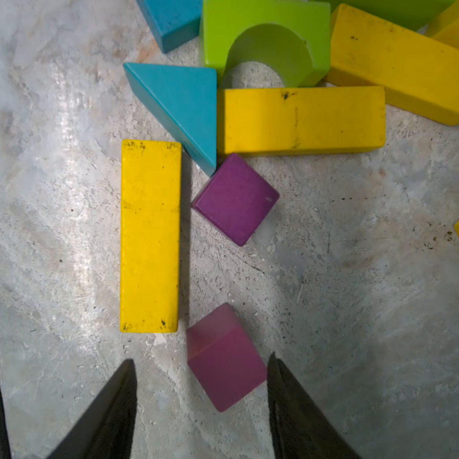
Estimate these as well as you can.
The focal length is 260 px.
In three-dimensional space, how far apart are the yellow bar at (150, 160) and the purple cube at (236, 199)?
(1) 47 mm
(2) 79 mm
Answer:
1
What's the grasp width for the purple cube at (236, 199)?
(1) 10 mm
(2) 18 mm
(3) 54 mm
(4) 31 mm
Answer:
4
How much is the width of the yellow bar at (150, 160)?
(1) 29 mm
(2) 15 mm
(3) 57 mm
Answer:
1
